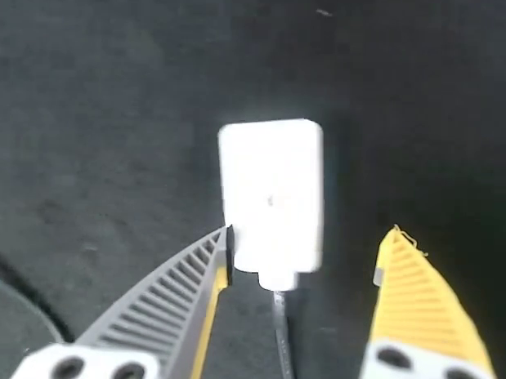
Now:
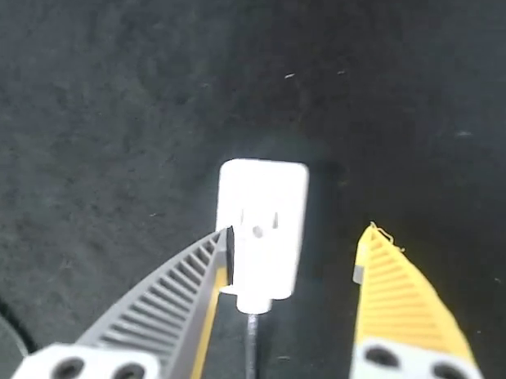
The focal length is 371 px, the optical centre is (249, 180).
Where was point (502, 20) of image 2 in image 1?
out of view
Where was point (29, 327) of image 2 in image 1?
[62, 312]
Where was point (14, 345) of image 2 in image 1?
[50, 331]
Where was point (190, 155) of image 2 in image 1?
[203, 116]
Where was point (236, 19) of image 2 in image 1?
out of view
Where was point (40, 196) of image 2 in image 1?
[55, 177]
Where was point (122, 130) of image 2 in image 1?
[128, 97]
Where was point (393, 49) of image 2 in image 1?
out of view
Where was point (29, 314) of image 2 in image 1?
[61, 298]
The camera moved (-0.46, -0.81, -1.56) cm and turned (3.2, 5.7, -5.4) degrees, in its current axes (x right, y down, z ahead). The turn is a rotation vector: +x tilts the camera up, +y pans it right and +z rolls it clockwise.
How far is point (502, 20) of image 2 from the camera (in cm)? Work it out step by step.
Same point in image 1: out of view, so can't triangulate
Depth by eye ≈ 13.4 cm
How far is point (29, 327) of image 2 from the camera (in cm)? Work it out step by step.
Same point in image 1: (62, 312)
Lens distortion: small
With the camera's turn undone = (62, 312) rotated by (-3.2, -5.7, 5.4) degrees = (-6, 323)
Disparity in x = -6 − 29 = -35 px
Pixels from centre = -6 − 249 = -255 px
Depth = (focal length × move right − pixels from centre × move ahead) ÷ disparity = (371 × (-0.46) − (-255) × (-1.56)) ÷ (-35) = (-170.66 − 397.8) ÷ (-35) = -568.46 ÷ (-35) = 16.2 cm
